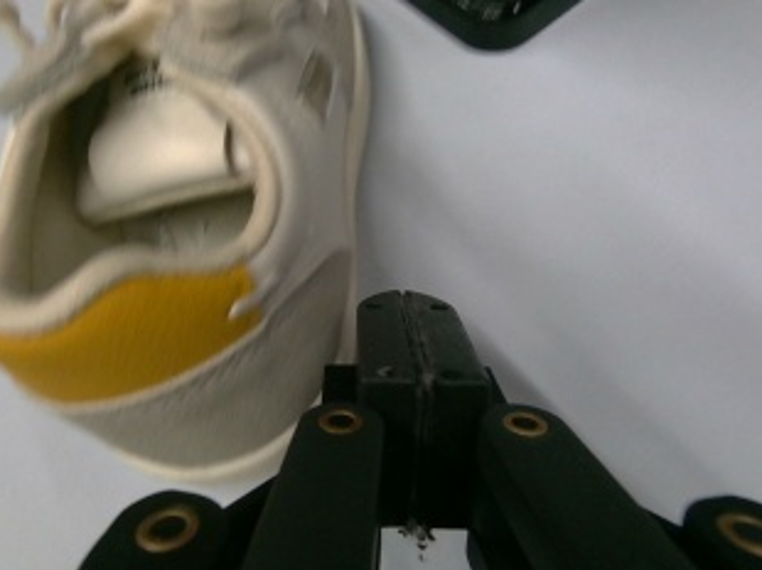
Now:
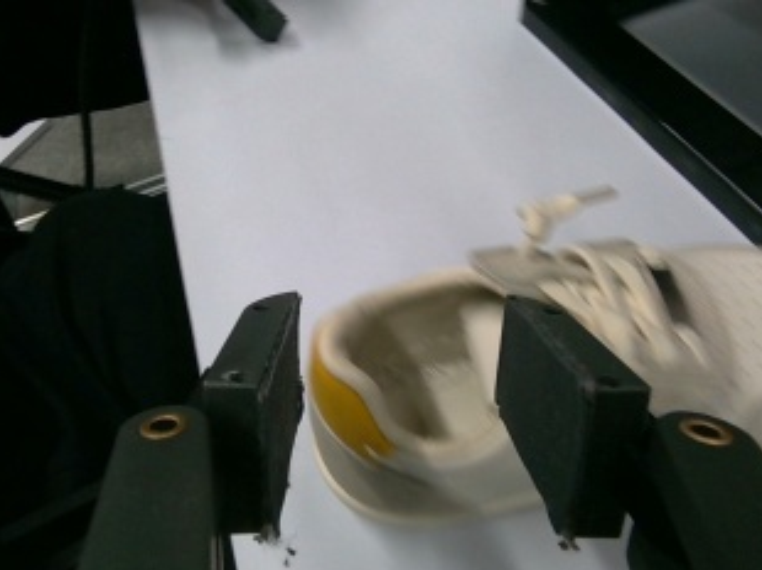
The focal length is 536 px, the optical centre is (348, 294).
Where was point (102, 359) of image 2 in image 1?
out of view
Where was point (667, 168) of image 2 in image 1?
out of view
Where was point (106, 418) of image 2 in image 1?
out of view
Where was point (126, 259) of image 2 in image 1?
out of view
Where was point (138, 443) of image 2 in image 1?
on the gripper
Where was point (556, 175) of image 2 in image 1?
out of view
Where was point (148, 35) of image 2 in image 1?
out of view
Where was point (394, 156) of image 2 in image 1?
out of view
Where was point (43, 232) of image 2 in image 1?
out of view
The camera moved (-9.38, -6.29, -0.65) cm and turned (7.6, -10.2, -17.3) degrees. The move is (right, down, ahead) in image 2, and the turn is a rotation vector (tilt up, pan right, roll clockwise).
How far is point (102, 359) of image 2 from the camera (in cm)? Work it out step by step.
Match in image 1: out of view, so can't triangulate
Depth by eye ~ 30.8 cm
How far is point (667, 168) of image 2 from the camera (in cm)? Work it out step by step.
Match in image 1: out of view, so can't triangulate
Depth by eye ~ 23.0 cm
